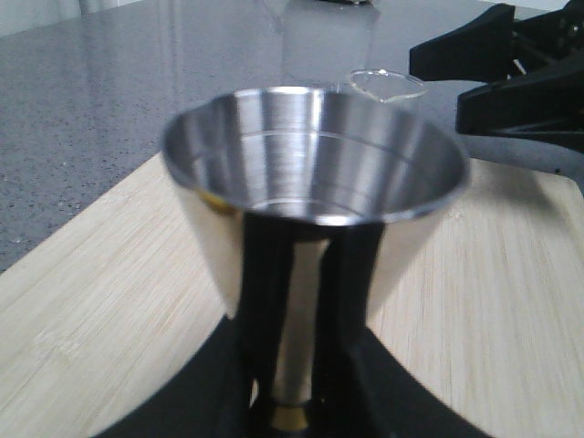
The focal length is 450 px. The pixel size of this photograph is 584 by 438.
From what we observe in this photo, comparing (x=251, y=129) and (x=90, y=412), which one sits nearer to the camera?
(x=251, y=129)

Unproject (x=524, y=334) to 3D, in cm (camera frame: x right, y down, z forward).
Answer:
(9.9, 5.7, 19.4)

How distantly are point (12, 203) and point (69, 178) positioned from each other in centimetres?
3.8

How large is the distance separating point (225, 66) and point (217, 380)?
0.491m

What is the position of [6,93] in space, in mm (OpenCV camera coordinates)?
(-250, -94, 397)

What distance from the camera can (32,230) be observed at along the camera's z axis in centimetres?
24.8

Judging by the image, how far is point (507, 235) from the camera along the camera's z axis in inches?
10.06

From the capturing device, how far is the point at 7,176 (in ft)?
0.952

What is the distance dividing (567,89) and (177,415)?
0.242 metres

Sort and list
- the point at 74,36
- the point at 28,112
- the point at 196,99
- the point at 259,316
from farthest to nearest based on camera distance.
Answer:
the point at 74,36 > the point at 196,99 > the point at 28,112 > the point at 259,316

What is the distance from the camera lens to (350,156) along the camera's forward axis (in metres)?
0.104

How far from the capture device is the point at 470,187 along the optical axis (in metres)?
0.298

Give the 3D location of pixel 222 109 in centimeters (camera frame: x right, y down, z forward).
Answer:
(-1.4, -1.9, 9.2)

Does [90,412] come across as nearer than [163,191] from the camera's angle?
Yes

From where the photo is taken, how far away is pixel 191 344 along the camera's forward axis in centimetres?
17.4

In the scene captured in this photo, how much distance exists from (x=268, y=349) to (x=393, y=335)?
0.122 meters

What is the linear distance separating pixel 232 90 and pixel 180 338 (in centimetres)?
32.9

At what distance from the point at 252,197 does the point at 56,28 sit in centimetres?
59.5

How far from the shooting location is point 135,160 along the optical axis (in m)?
0.323

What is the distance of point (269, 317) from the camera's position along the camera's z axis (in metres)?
0.070

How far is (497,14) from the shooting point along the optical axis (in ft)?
0.977

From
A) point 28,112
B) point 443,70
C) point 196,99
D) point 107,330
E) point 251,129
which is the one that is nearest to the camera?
point 251,129

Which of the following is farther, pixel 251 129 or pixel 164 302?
pixel 164 302
